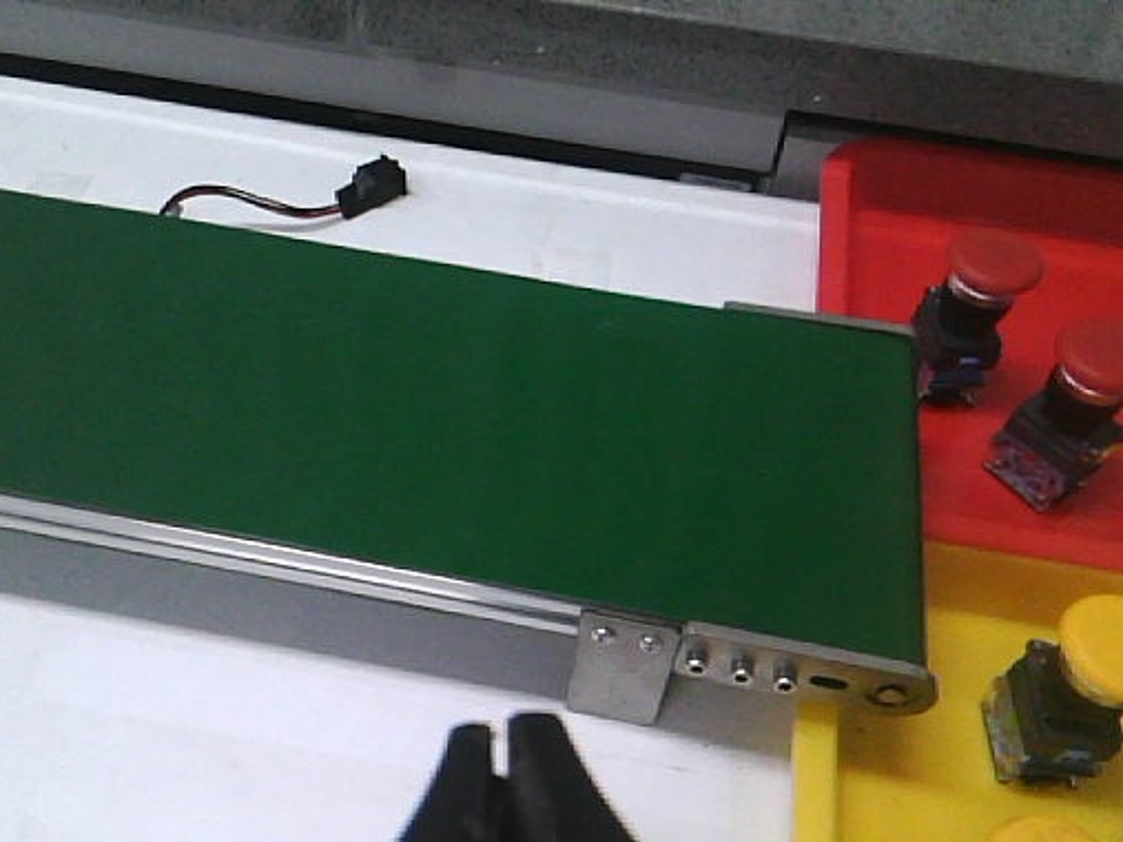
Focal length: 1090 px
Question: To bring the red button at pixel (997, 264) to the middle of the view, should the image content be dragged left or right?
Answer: left

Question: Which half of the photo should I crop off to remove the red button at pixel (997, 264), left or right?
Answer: right

